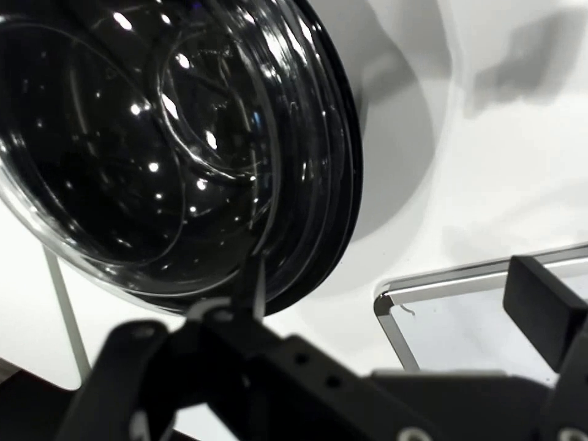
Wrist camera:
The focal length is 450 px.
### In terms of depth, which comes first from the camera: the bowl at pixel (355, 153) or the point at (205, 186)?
bowl at pixel (355, 153)

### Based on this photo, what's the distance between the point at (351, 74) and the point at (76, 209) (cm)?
21

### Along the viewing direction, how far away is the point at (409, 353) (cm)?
39

